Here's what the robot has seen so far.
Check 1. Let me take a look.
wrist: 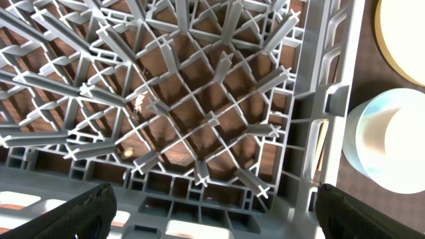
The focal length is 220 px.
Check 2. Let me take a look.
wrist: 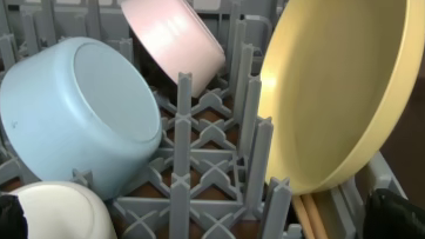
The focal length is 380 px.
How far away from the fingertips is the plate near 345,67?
Approx. 22.4 cm

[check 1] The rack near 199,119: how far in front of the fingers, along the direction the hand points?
Approx. 17.5 cm

